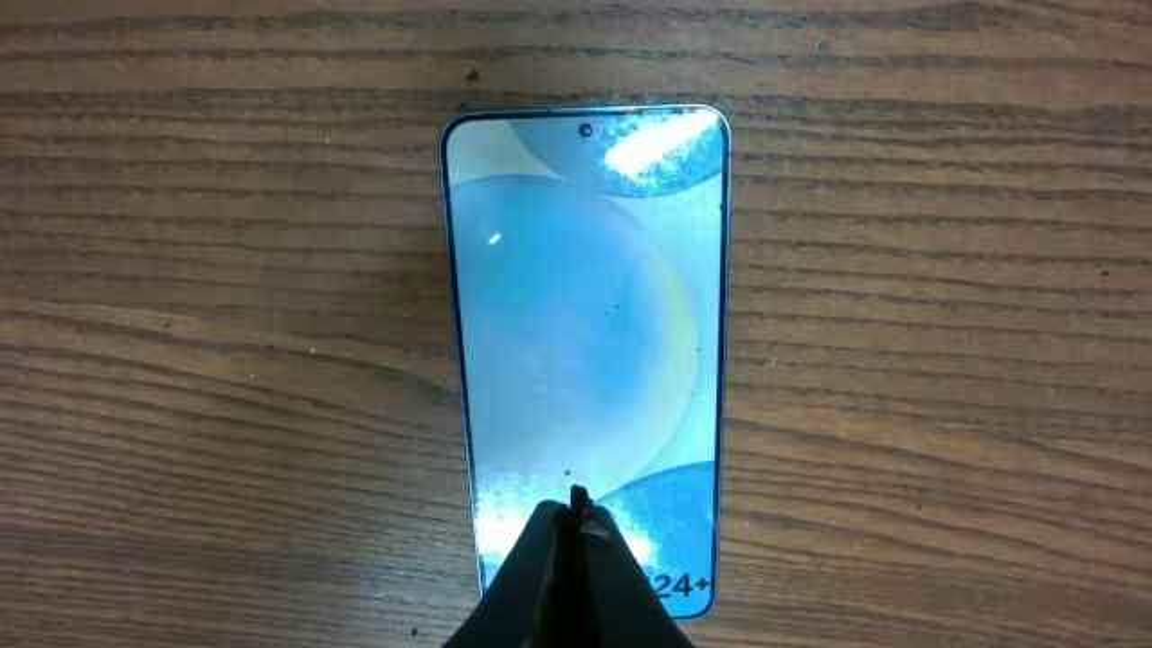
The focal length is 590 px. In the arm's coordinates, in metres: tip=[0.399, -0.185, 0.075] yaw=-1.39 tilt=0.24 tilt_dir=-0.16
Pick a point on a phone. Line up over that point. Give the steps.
Phone: pixel (585, 188)
Spot straight below the gripper: (553, 387)
Offset right in the image ≈ 0.008 m
Offset up in the image ≈ 0.054 m
Image right, in the arm's axes = (cos(yaw), sin(yaw)) = (cos(-1.39), sin(-1.39)) = (0.180, -0.984)
Image up, in the arm's axes = (-sin(yaw), cos(yaw)) = (0.984, 0.180)
Move = offset right × image right + offset up × image up = 0.008 × (0.180, -0.984) + 0.054 × (0.984, 0.180) = (0.055, 0.002) m
Goal = tip + move = (0.399, -0.185) + (0.055, 0.002) = (0.454, -0.183) m
Length of the move = √(0.055² + 0.002²) = 0.055 m
Lined up to begin with (within 0.02 m)? 0.055 ≥ 0.02, so no
